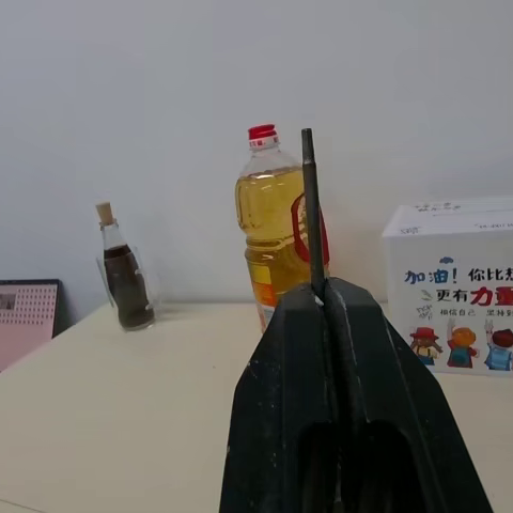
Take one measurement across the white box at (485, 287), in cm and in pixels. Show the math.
Actual span ~ 18.4 cm
Edges: (484, 374), (487, 197)
Span in the image = sqrt((487 - 484)**2 + (374 - 197)**2) = 177 px
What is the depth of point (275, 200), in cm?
46.7
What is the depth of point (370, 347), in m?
0.069
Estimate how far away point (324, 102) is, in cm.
53.6
